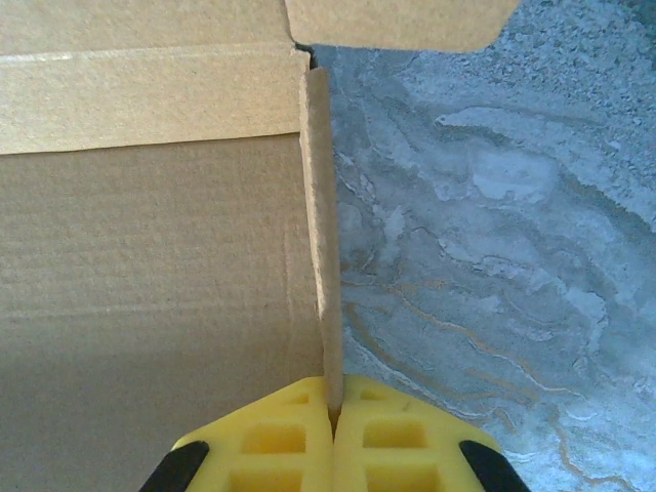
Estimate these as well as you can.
What is the depth value of the spot at (619,365) in cm? -> 11.5 centimetres
Estimate, in the real 3D scene, the distance from the spot at (53,351) to the spot at (509,335). In cm, please. -> 13.4 centimetres
Give the depth of the spot at (53,351) relative to the camera. In cm, please. -> 11.6 centimetres
Camera distance of the spot at (509,335) in cm? -> 11.6 centimetres
Depth of the spot at (609,99) from the viewer in cm? -> 11.6 centimetres
Checking: how far is the spot at (526,267) from my camera right now in cm? -> 11.6 centimetres
Tell me which of the spot at (134,106) and the spot at (230,417) sits nearer to the lens. -> the spot at (230,417)
Based on this photo, what's the distance between the spot at (609,99) and the spot at (134,106) in cm? -> 13.3 centimetres
